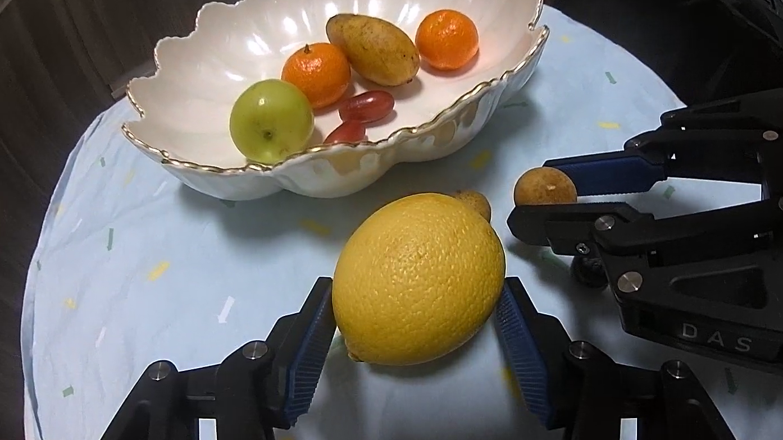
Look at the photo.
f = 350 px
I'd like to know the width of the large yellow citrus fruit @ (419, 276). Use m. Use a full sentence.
The width of the large yellow citrus fruit @ (419, 276) is 0.06 m.
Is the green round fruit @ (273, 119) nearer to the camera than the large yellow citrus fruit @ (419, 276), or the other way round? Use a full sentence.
From the camera's viewpoint, the closer of the large yellow citrus fruit @ (419, 276) and the green round fruit @ (273, 119) is the large yellow citrus fruit.
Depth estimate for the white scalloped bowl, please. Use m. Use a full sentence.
The white scalloped bowl appears at a camera distance of 0.25 m.
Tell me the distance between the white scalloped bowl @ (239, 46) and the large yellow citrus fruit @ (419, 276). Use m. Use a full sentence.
Measured point to point, the white scalloped bowl @ (239, 46) and the large yellow citrus fruit @ (419, 276) are 0.27 m apart.
